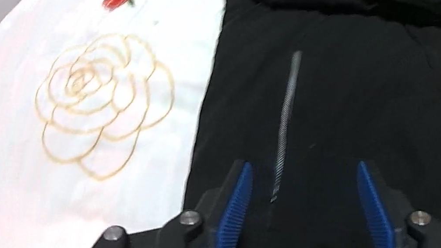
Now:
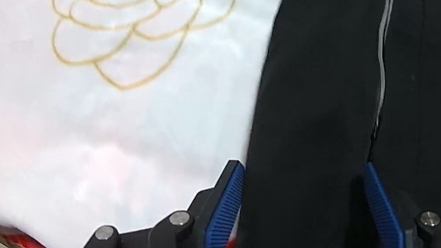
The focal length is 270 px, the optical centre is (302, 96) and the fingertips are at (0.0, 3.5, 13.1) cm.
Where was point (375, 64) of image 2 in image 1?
[276, 142]
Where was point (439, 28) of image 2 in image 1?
[342, 93]
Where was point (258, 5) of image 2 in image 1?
[190, 101]
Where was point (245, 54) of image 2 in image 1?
[182, 145]
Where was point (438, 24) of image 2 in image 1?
[341, 89]
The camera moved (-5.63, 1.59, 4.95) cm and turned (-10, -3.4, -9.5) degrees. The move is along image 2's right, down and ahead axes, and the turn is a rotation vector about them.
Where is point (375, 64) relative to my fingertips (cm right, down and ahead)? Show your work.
In image 1: (276, 142)
Lens distortion: small
Corrected for the turn = (276, 142) rotated by (10, 3.4, 9.5) degrees = (289, 91)
Shift in x = 289 - 375 = -86 px
Pixels from centre = 289 - 302 = -13 px
Depth = (focal length × move right - pixels from centre × move ahead) / shift = (270 × (-5.63) - (-13) × 4.95) / (-86) = (-1520.1 - (-64.35)) / (-86) = -1455.75 / (-86) = 16.9 cm
Right of the camera = (x - centre x) × depth / focal length = (375 - 302) × 16.9 / 270 = 4.6 cm
Down from the camera = (y - centre y) × depth / focal length = (64 - 96) × 16.9 / 270 = -2.0 cm
From the fingertips = (right, down, depth) - fingertips = (4.6, -2.0, 16.9) - (0.0, 3.5, 13.1) = (4.6, -5.5, 3.8) cm
Would the fingertips close on that exact spot? no
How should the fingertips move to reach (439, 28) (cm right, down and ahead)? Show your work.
In image 1: (342, 93)
Lens distortion: too large to triangulate
Depth ≈ 19.2 cm
Right of the camera ≈ 11.0 cm
Down from the camera ≈ -5.4 cm
From the fingertips = (right, down, depth) - fingertips = (11.0, -5.4, 19.2) - (0.0, 3.5, 13.1) = (11.0, -8.9, 6.1) cm
Would the fingertips close on that exact spot? no
